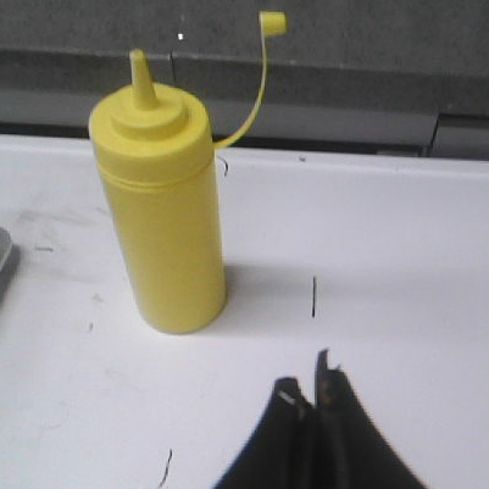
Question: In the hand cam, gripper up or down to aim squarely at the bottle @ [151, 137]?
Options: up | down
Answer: up

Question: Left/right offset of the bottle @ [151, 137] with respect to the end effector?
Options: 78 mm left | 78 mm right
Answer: 78 mm left

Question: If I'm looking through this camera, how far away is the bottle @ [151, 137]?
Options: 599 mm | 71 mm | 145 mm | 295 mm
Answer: 295 mm

